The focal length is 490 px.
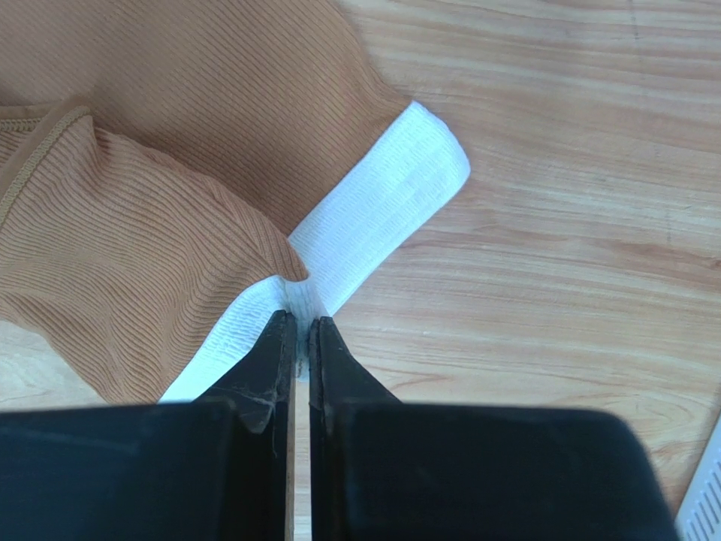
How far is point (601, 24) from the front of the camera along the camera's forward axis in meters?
0.192

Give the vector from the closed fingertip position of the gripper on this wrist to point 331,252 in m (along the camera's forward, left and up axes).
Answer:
(0.046, -0.005, 0.024)

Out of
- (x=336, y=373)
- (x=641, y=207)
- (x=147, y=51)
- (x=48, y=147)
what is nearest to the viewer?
(x=336, y=373)

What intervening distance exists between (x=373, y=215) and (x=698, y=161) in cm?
14.0

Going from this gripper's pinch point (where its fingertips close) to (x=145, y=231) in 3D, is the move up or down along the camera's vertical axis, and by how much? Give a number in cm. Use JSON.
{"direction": "up", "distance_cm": 2.9}

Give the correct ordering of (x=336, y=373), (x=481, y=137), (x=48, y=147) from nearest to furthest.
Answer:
(x=336, y=373) < (x=48, y=147) < (x=481, y=137)

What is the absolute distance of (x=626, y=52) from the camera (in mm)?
197

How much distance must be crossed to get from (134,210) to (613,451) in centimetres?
14.5

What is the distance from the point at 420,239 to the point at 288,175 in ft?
0.201

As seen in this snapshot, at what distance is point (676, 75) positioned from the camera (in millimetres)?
204

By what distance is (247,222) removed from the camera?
0.139m

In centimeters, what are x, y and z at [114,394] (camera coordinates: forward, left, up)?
(17.9, 9.6, -4.8)

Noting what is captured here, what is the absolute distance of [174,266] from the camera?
150 millimetres

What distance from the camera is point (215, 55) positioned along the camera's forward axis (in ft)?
0.554

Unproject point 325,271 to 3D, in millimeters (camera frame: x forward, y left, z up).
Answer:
(195, 15, 0)

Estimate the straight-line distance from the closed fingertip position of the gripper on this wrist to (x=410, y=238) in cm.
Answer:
7.4

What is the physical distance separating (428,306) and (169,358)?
0.111 metres

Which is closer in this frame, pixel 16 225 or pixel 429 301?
pixel 16 225

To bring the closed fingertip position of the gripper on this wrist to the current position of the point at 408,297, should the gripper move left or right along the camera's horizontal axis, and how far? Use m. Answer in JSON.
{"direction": "right", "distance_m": 0.037}

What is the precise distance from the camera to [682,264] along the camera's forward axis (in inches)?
9.14

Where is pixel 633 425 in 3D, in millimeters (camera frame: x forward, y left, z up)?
(258, -136, -78)

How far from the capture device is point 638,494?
33mm

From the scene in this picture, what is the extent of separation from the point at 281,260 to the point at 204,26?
94mm

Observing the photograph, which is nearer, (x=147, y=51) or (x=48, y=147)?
(x=48, y=147)

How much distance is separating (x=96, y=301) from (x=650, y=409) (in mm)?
261

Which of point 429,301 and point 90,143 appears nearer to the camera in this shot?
point 90,143

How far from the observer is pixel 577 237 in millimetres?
219
